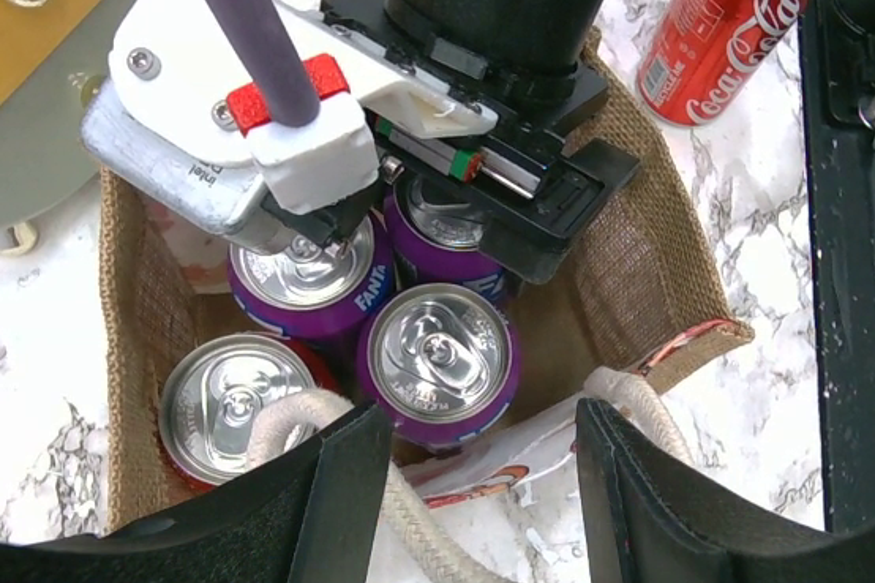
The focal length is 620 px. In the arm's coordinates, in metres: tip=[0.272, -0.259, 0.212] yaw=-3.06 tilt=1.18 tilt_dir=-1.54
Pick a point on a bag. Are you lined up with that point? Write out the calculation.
Bag: at (634, 300)
Going straight down, the gripper lands at: (463, 461)
Error right in the picture ≈ 0.068 m
Error up in the picture ≈ 0.064 m
Picture right, in the arm's axes = (cos(yaw), sin(yaw)) = (cos(-3.06), sin(-3.06)) = (-0.997, -0.082)
Picture up, in the arm's axes = (-sin(yaw), cos(yaw)) = (0.082, -0.997)
Move = error right · picture right + error up · picture up = 0.068 · (-0.997, -0.082) + 0.064 · (0.082, -0.997) = (-0.063, -0.069) m
Goal = tip + move = (0.272, -0.259) + (-0.063, -0.069) = (0.209, -0.328) m
Distance to move = √((-0.063)² + (-0.069)²) = 0.093 m
Lined up (within 0.02 m)? 0.093 ≥ 0.02, so no
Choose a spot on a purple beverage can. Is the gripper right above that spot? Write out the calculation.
Purple beverage can: at (436, 353)
Going straight down, the gripper lands at: (463, 461)
Error right in the picture ≈ -0.012 m
Error up in the picture ≈ 0.037 m
Picture right, in the arm's axes = (cos(yaw), sin(yaw)) = (cos(-3.06), sin(-3.06)) = (-0.997, -0.082)
Picture up, in the arm's axes = (-sin(yaw), cos(yaw)) = (0.082, -0.997)
Move = error right · picture right + error up · picture up = -0.012 · (-0.997, -0.082) + 0.037 · (0.082, -0.997) = (0.015, -0.036) m
Goal = tip + move = (0.272, -0.259) + (0.015, -0.036) = (0.287, -0.295) m
Distance to move = √(0.015² + (-0.036)²) = 0.039 m
Lined up (within 0.02 m)? 0.039 ≥ 0.02, so no
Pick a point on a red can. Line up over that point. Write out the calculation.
Red can: at (738, 0)
Going straight down, the gripper lands at: (463, 461)
Error right in the picture ≈ 0.133 m
Error up in the picture ≈ 0.225 m
Picture right, in the arm's axes = (cos(yaw), sin(yaw)) = (cos(-3.06), sin(-3.06)) = (-0.997, -0.082)
Picture up, in the arm's axes = (-sin(yaw), cos(yaw)) = (0.082, -0.997)
Move = error right · picture right + error up · picture up = 0.133 · (-0.997, -0.082) + 0.225 · (0.082, -0.997) = (-0.114, -0.235) m
Goal = tip + move = (0.272, -0.259) + (-0.114, -0.235) = (0.158, -0.494) m
Distance to move = √((-0.114)² + (-0.235)²) = 0.261 m
Lined up to begin with (within 0.02 m)? 0.261 ≥ 0.02, so no
